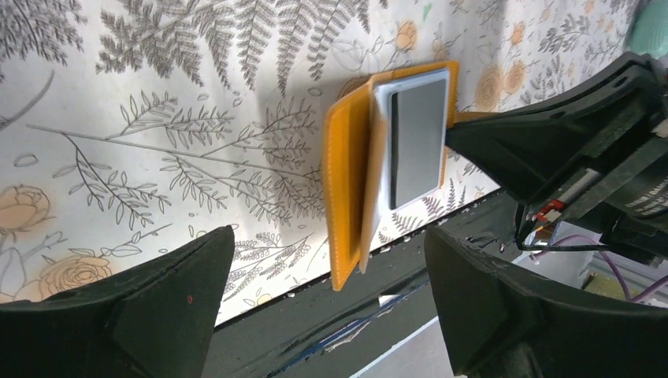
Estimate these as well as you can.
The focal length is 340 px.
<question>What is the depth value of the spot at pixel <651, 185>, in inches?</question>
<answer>7.6 in</answer>
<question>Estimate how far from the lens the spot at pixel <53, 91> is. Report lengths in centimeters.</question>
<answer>12.6 cm</answer>
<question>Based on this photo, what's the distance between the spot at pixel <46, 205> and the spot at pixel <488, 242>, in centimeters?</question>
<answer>39.1 cm</answer>
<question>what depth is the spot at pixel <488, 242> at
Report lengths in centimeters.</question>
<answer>38.9 cm</answer>
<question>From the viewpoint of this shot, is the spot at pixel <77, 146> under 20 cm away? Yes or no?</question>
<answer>yes</answer>
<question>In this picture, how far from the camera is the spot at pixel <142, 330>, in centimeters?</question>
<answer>7.7 cm</answer>
